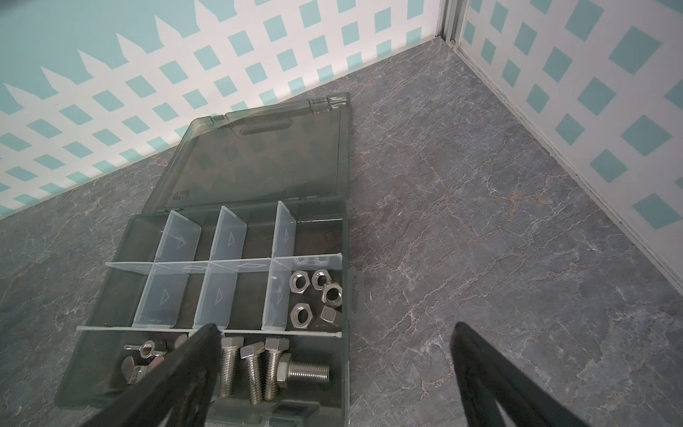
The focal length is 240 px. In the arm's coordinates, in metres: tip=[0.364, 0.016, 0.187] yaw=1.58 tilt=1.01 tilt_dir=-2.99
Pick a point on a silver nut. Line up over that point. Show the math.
Silver nut: at (302, 307)
Going straight down, the gripper lands at: (372, 347)
Gap right in the image ~ -0.073 m
Gap up in the image ~ 0.037 m
Image right, in the arm's axes = (cos(yaw), sin(yaw)) = (cos(1.58), sin(1.58)) = (-0.009, 1.000)
Image up, in the arm's axes = (-sin(yaw), cos(yaw)) = (-1.000, -0.009)
Move = gap right * image right + gap up * image up = -0.073 * (-0.009, 1.000) + 0.037 * (-1.000, -0.009) = (-0.036, -0.073) m
Target = tip + move = (0.364, 0.016) + (-0.036, -0.073) = (0.328, -0.057) m
Length of the move = sqrt((-0.036)**2 + (-0.073)**2) = 0.081 m
Already lined up (within 0.02 m)? 0.081 >= 0.02, so no
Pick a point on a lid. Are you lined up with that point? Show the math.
Lid: at (271, 153)
Going straight down, the gripper lands at: (372, 347)
Gap right in the image ~ -0.139 m
Gap up in the image ~ 0.256 m
Image right, in the arm's axes = (cos(yaw), sin(yaw)) = (cos(1.58), sin(1.58)) = (-0.009, 1.000)
Image up, in the arm's axes = (-sin(yaw), cos(yaw)) = (-1.000, -0.009)
Move = gap right * image right + gap up * image up = -0.139 * (-0.009, 1.000) + 0.256 * (-1.000, -0.009) = (-0.255, -0.141) m
Target = tip + move = (0.364, 0.016) + (-0.255, -0.141) = (0.109, -0.125) m
Length of the move = sqrt((-0.255)**2 + (-0.141)**2) = 0.291 m
Lined up (within 0.02 m)? 0.291 >= 0.02, so no
